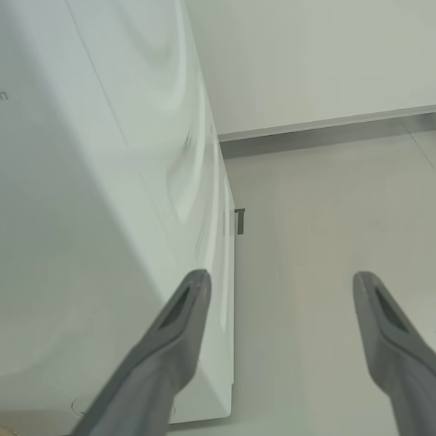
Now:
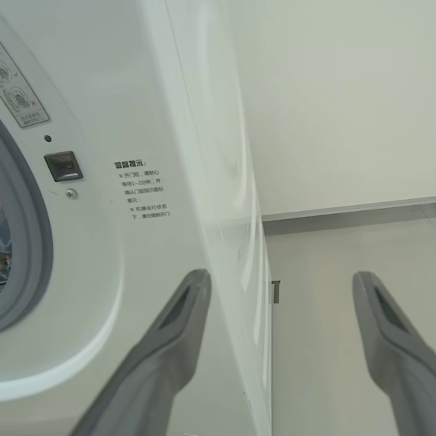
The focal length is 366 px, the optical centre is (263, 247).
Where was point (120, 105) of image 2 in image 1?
out of view
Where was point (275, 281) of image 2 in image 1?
[238, 209]
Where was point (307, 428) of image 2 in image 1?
[273, 369]
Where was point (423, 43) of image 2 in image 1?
out of view
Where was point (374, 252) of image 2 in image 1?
[350, 173]
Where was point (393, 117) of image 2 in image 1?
[373, 7]
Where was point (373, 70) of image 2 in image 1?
out of view
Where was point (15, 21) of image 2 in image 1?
out of view
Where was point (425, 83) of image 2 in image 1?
out of view
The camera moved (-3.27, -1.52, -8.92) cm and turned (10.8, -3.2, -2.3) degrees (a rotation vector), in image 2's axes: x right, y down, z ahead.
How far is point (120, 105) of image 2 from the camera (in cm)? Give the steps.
Same point in image 1: out of view, so can't triangulate
Estimated depth ≈ 21.9 cm
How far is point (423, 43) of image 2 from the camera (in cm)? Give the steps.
Same point in image 1: out of view, so can't triangulate
Estimated depth ≈ 73.8 cm
